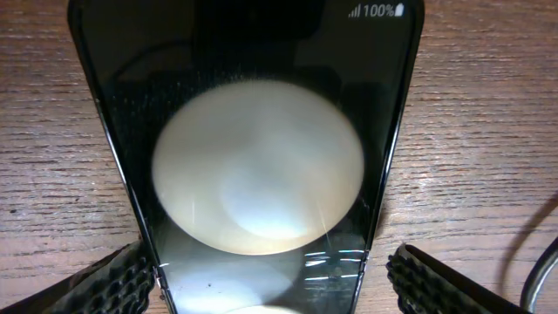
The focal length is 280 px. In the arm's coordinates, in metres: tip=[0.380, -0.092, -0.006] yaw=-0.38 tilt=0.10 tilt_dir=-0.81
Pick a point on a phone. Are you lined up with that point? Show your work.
Phone: pixel (166, 49)
Going straight down, the gripper lands at: (276, 257)
Error right in the picture ≈ -0.025 m
Error up in the picture ≈ 0.065 m
Picture right, in the arm's axes = (cos(yaw), sin(yaw)) = (cos(-0.38), sin(-0.38)) = (0.929, -0.371)
Picture up, in the arm's axes = (-sin(yaw), cos(yaw)) = (0.371, 0.929)
Move = error right × picture right + error up × picture up = -0.025 × (0.929, -0.371) + 0.065 × (0.371, 0.929) = (0.001, 0.070) m
Target = tip + move = (0.380, -0.092) + (0.001, 0.070) = (0.381, -0.022) m
Length of the move = √(0.001² + 0.070²) = 0.070 m
Lined up (within 0.02 m)? 0.070 ≥ 0.02, so no
